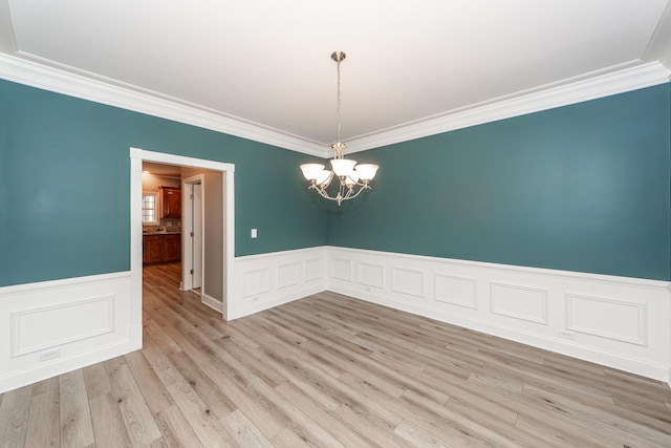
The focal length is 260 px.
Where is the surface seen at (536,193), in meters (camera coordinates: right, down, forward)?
(2.34, -0.35, 3.05)

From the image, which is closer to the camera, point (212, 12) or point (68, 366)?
point (212, 12)

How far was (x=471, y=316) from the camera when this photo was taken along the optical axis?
350 centimetres

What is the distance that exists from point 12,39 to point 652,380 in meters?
6.16

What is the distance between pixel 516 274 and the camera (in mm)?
3172

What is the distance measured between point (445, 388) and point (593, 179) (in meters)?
2.61

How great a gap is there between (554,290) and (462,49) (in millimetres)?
2707

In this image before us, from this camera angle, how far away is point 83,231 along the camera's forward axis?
2631mm

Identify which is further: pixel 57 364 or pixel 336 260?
pixel 336 260

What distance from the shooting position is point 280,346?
9.92 feet

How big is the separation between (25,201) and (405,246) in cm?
434

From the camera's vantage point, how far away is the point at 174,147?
3240mm

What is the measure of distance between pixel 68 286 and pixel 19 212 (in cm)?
78

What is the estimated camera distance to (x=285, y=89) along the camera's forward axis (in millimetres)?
2875

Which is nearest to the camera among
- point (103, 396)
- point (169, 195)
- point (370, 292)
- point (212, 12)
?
point (212, 12)

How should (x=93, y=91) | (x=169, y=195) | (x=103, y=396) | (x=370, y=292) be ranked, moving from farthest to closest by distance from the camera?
(x=169, y=195) > (x=370, y=292) > (x=93, y=91) > (x=103, y=396)

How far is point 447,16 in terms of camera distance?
1.83m

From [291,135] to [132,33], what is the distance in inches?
102

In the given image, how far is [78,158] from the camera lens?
8.54ft

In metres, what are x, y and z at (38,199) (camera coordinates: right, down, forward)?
(-2.74, -0.22, 2.41)

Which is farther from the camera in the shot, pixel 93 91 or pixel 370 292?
pixel 370 292

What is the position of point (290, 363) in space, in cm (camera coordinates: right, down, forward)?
(-46, 143, 268)

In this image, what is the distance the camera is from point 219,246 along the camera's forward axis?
13.9ft
